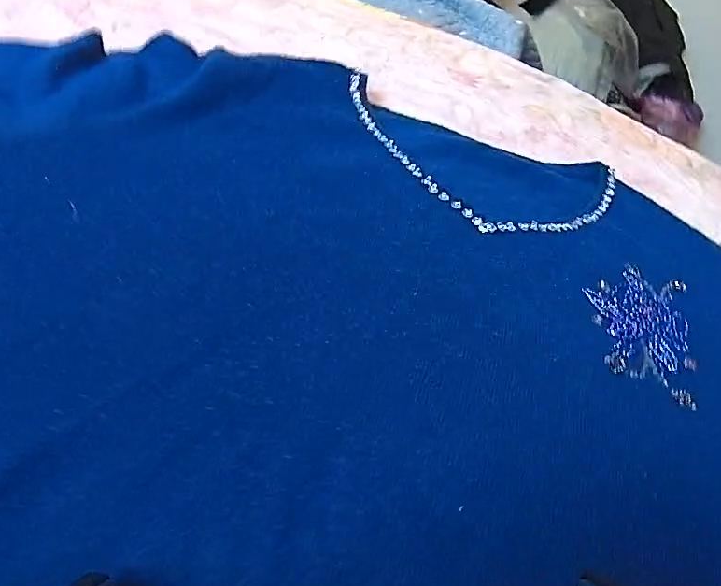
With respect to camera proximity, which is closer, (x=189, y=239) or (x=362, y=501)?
(x=362, y=501)

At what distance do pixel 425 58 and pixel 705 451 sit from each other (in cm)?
44.2

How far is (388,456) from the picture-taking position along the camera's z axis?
0.630ft

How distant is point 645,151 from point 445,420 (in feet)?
1.557

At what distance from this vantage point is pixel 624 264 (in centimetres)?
35.2

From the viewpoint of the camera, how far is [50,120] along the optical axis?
30.0cm

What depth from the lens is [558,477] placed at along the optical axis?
8.10 inches

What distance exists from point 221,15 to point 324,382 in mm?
413

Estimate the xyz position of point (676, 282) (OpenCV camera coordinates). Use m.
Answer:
(0.171, -0.010, 0.354)

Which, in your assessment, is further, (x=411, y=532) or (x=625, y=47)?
(x=625, y=47)

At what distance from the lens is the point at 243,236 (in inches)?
10.26

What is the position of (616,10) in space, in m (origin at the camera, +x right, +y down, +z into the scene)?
(0.684, -0.786, 1.710)

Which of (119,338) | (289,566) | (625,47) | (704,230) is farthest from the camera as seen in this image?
(625,47)

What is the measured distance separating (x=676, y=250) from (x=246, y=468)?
1.042ft

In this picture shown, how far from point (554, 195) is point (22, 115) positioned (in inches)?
11.25

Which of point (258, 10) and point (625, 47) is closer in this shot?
point (258, 10)

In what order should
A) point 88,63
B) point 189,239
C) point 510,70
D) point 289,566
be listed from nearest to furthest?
point 289,566 < point 189,239 < point 88,63 < point 510,70

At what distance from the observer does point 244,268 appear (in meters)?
0.244

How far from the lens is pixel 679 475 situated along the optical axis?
0.224 metres

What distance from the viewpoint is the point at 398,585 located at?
15.8cm

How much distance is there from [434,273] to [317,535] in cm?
14.2

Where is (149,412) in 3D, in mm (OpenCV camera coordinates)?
(-56, 31, 179)

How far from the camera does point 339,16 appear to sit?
628mm
